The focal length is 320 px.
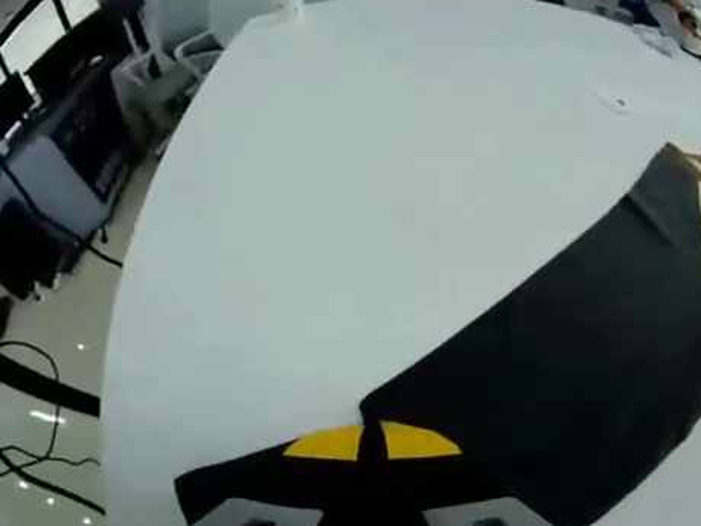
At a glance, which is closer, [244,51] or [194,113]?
[194,113]

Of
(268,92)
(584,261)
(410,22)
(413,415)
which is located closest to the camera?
(413,415)

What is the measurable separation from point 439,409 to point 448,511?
66mm

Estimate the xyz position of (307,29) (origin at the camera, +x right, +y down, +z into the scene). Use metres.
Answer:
(-0.077, -0.378, 0.422)

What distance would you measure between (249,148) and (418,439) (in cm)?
23.4

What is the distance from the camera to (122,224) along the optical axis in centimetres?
144.5

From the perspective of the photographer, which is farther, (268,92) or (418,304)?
(268,92)

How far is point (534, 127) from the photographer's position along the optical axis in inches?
8.32

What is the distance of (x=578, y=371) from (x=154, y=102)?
5.837ft

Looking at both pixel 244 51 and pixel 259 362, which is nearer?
pixel 259 362

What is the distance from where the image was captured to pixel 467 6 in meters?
0.452

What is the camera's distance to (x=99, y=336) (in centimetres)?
111.1

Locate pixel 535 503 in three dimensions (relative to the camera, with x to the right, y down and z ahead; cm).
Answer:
(7.2, 9.6, 8.6)

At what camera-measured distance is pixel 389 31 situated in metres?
0.366

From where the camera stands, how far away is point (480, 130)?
21.3 centimetres

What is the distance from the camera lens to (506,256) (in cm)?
15.5

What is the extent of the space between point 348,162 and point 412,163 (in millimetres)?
43

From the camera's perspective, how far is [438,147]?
207 mm

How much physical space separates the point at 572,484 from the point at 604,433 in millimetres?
27

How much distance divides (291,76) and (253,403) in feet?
1.043

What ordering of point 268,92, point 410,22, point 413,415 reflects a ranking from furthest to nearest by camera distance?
point 410,22, point 268,92, point 413,415

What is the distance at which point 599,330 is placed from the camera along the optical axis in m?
0.121

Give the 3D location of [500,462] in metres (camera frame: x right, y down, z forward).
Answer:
(0.059, 0.079, 0.100)
